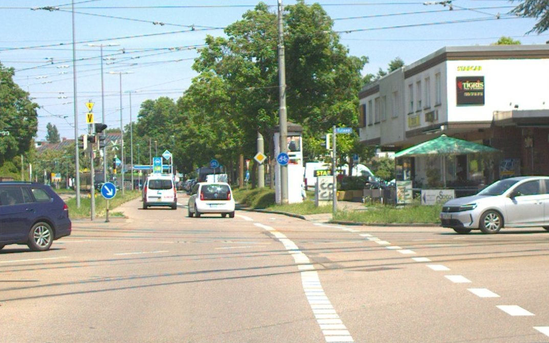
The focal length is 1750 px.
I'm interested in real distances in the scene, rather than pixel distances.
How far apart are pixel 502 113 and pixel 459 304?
2257 inches

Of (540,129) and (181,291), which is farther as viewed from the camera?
(540,129)

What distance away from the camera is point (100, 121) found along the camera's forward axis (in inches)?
2567

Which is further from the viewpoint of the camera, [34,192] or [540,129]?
[540,129]

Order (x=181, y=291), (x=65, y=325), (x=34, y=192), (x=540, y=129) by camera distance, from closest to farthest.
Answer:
(x=65, y=325) → (x=181, y=291) → (x=34, y=192) → (x=540, y=129)

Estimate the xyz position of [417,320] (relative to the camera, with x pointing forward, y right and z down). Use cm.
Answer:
(1825, 149, 155)

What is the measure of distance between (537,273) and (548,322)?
8.02 metres

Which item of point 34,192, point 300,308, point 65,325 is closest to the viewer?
point 65,325

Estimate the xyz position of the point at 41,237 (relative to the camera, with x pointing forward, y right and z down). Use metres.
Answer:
(35.91, -4.81, 1.35)

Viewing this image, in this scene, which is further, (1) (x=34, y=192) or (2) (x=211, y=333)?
(1) (x=34, y=192)

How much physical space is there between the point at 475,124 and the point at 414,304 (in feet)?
187

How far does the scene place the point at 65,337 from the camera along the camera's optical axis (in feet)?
54.3

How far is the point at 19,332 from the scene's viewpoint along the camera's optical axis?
672 inches

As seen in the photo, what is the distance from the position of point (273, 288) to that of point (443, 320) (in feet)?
18.1

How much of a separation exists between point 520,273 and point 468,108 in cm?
5123

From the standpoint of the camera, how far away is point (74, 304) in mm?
20849

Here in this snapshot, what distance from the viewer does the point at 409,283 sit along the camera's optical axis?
2422cm

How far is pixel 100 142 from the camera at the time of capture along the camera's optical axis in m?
65.6

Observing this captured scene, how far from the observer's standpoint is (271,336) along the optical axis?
54.5 ft

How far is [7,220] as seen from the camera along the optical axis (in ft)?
116

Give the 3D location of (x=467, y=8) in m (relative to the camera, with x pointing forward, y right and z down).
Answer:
(40.29, 4.42, -3.71)

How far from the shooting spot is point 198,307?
20.5 m

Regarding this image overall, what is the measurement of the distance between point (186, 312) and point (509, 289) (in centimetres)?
515
